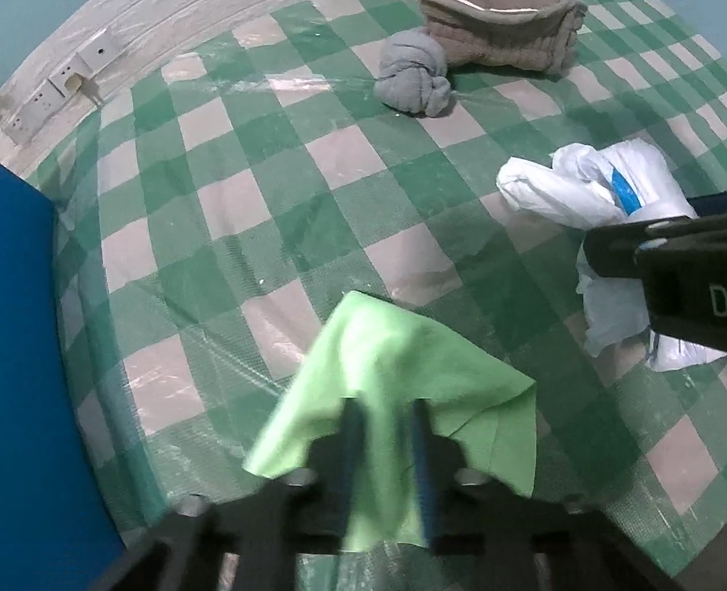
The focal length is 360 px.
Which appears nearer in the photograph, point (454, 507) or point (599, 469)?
point (454, 507)

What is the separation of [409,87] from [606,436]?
177 millimetres

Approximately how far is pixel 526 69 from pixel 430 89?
0.244ft

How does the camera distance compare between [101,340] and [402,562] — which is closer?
[402,562]

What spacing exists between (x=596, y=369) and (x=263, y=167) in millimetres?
179

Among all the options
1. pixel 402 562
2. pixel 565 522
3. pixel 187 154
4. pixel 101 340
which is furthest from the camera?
pixel 187 154

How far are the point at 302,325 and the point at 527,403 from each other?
0.302 feet

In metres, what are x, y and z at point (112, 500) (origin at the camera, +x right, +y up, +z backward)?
(-0.120, -0.093, -0.114)

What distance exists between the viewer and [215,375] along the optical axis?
13.1cm

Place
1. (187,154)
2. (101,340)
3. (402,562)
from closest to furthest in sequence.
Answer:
(402,562) → (101,340) → (187,154)

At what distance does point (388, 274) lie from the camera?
145 millimetres

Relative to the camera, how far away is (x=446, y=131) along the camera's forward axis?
168 mm

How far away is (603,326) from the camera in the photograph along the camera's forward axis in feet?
0.34

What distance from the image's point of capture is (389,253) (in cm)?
14.8

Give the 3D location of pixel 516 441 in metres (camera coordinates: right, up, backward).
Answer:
(0.056, -0.053, -0.114)

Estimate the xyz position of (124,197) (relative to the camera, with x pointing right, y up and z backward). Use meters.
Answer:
(-0.133, 0.056, -0.160)

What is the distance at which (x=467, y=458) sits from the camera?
0.271 feet

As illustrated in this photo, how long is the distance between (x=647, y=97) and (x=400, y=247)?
22.9cm

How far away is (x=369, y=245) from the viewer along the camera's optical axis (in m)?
0.15

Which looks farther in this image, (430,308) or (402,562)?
(430,308)

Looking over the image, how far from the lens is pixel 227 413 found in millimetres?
124

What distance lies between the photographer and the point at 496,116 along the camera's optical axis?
6.64 inches

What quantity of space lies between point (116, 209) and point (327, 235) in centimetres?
12.3
